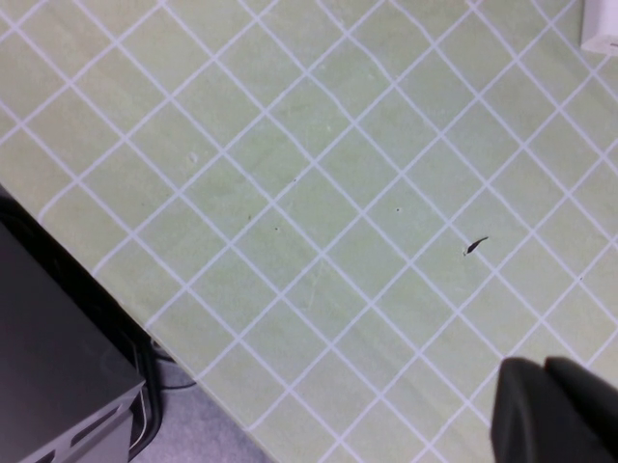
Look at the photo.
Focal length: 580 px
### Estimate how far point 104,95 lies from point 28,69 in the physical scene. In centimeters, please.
5 cm

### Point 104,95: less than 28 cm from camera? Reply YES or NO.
NO

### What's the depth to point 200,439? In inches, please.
41 in

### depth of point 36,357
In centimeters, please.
77 cm

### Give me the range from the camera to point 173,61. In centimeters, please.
39 cm

